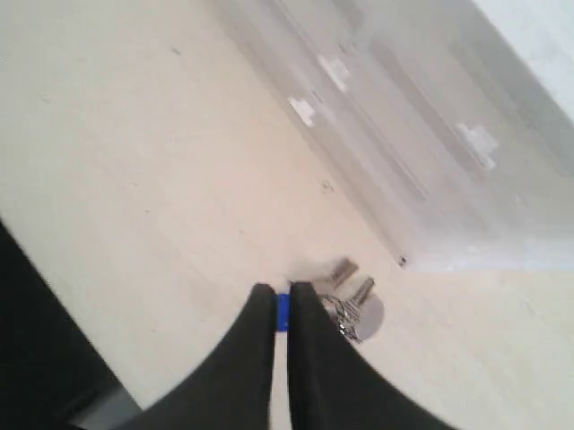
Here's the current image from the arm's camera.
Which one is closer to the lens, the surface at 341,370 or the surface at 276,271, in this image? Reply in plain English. Should be the surface at 341,370.
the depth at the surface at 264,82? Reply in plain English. Looks like 408 mm.
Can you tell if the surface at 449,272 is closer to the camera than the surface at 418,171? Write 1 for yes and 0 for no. 0
